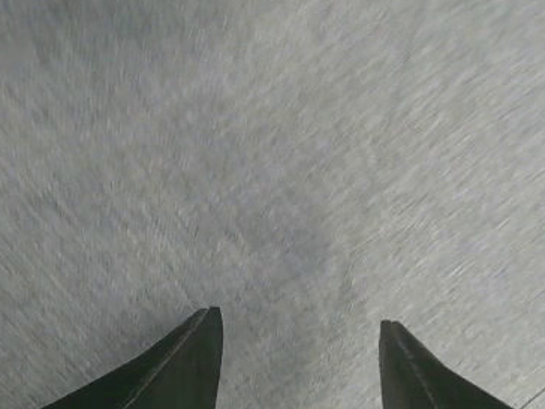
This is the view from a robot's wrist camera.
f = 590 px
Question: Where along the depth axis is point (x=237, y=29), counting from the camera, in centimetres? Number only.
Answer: 15.8

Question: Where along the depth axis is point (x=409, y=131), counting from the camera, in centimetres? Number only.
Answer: 18.6

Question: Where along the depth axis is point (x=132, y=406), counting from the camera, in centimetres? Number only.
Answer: 8.7

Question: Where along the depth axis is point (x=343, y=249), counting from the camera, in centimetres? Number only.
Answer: 18.5

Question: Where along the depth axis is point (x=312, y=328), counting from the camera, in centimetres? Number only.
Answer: 18.7

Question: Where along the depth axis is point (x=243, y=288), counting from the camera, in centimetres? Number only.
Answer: 17.5

